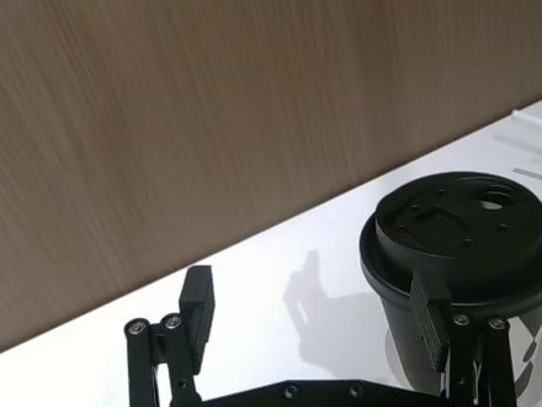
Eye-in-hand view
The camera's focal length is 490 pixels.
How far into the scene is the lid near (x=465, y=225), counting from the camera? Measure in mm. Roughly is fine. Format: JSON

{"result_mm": 199}

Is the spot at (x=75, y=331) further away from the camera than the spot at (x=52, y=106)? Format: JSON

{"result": true}

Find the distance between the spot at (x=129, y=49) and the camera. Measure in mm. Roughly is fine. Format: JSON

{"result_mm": 323}

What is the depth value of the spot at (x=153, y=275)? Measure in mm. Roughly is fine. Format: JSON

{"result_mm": 402}

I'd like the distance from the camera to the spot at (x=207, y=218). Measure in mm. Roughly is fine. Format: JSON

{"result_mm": 400}

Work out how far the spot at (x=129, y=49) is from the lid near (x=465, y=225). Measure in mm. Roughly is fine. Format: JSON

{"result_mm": 241}

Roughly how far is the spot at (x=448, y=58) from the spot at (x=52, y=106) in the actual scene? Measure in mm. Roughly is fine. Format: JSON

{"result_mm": 334}

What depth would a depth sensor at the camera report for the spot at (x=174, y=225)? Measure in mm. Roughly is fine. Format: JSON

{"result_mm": 390}

